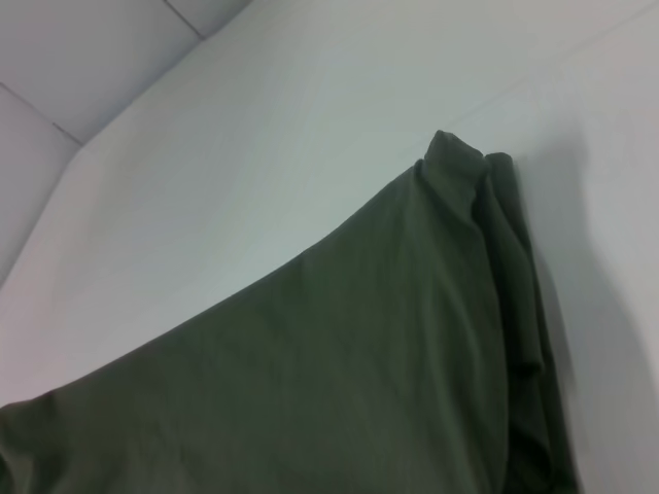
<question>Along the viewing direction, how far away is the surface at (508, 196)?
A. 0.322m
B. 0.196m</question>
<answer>A. 0.322m</answer>
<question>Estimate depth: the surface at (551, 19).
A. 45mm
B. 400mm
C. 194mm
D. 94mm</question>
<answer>B. 400mm</answer>
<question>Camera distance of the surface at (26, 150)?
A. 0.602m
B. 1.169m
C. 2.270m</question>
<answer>B. 1.169m</answer>
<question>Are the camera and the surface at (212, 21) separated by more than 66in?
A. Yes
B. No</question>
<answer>B. No</answer>
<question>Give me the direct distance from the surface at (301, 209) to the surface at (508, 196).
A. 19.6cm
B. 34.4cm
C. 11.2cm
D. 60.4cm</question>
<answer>A. 19.6cm</answer>
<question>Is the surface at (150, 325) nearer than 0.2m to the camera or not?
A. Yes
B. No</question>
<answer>B. No</answer>
